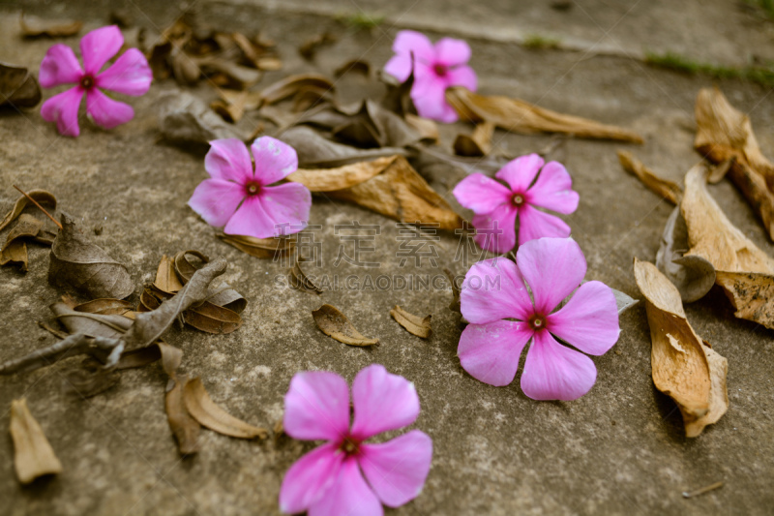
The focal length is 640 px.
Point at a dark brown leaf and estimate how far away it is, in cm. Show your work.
Pixel: (86, 265)
Edge pixels: (54, 241), (126, 296)
Span in pixels = √((126 - 54)² + (296 - 241)²) = 91 px
Physical span ≈ 2.4 cm
Depth = focal length × physical span / span in pixels = 640 × 2.4 / 91 = 16.9 cm
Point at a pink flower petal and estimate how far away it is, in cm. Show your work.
Pixel: (398, 467)
Edge pixels: (374, 491), (428, 436)
Span in pixels = √((428 - 374)² + (491 - 436)²) = 77 px
Physical span ≈ 1.6 cm
Depth = focal length × physical span / span in pixels = 640 × 1.6 / 77 = 13.3 cm
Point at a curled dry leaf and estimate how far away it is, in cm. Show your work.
Pixel: (529, 117)
Edge pixels: (446, 100), (641, 140)
Span in pixels = √((641 - 446)² + (140 - 100)²) = 199 px
Physical span ≈ 8.1 cm
Depth = focal length × physical span / span in pixels = 640 × 8.1 / 199 = 26.1 cm
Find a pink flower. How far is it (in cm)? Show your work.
Pixel: (536, 319)
Edge pixels: (466, 275), (596, 370)
Span in pixels = √((596 - 466)² + (370 - 275)²) = 161 px
Physical span ≈ 4.1 cm
Depth = focal length × physical span / span in pixels = 640 × 4.1 / 161 = 16.3 cm
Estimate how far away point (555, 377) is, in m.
0.161
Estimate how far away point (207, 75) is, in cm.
26.1
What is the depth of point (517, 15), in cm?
32.7
